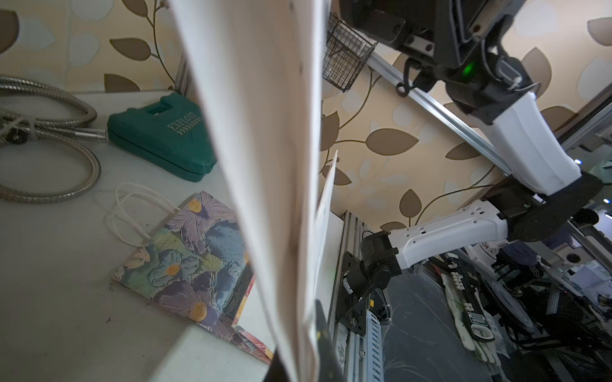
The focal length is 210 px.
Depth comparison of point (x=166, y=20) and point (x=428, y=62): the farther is point (x=166, y=20).
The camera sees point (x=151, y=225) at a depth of 0.353 meters.
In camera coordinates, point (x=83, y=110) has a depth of 0.423 meters.
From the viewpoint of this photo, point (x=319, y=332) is 0.072 meters away.
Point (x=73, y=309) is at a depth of 0.243 meters.
